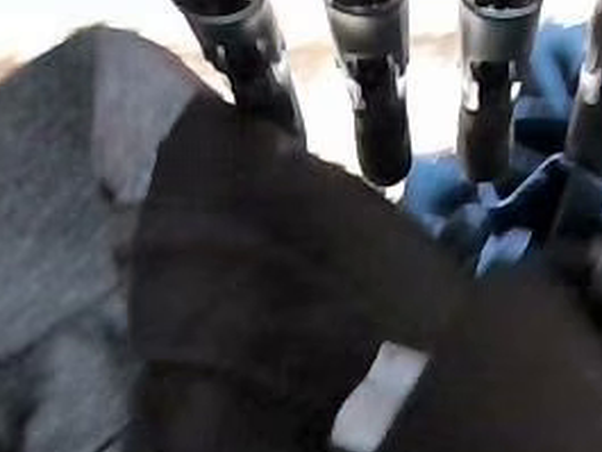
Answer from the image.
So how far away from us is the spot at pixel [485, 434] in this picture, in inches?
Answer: 3.9 in
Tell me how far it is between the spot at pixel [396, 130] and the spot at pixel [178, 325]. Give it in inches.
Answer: 2.4 in
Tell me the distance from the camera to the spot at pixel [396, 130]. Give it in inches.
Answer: 6.1 in
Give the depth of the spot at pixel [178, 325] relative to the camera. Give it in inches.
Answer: 5.5 in
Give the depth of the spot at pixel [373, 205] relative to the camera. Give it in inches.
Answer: 5.8 in
